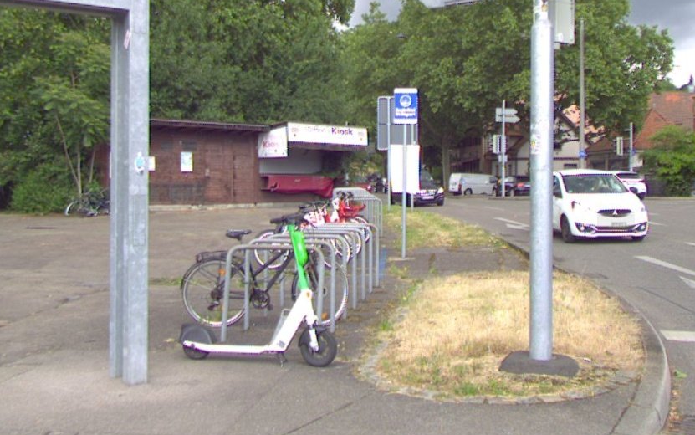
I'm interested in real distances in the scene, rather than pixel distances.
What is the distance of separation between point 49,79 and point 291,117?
10.4 metres

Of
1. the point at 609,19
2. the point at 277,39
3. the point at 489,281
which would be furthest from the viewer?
the point at 609,19

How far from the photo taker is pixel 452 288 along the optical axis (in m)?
10.4

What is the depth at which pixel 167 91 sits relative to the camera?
27561 mm

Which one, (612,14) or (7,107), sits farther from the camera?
(612,14)

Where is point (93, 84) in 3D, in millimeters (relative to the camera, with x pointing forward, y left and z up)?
(23467, 7397, 3703)

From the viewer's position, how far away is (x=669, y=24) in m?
59.0

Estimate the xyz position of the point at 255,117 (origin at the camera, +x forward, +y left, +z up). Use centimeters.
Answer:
(3222, 363, 378)

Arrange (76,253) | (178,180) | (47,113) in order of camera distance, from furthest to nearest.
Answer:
(178,180), (47,113), (76,253)

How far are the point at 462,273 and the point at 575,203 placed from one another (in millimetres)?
6137

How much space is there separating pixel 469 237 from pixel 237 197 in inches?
481

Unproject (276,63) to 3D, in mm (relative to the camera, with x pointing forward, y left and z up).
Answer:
(33258, 2911, 6007)

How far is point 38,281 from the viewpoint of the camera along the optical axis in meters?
11.7

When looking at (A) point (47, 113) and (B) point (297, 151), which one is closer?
(A) point (47, 113)

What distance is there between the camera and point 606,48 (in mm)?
58579

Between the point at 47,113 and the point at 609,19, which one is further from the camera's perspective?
the point at 609,19

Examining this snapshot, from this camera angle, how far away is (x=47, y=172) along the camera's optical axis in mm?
24436

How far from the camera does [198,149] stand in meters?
27.0

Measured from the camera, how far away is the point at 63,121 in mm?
24086

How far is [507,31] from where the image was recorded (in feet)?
180

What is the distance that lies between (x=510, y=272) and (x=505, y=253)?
10.2 feet

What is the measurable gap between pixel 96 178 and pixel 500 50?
1461 inches

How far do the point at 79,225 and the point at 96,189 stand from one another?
3.40m
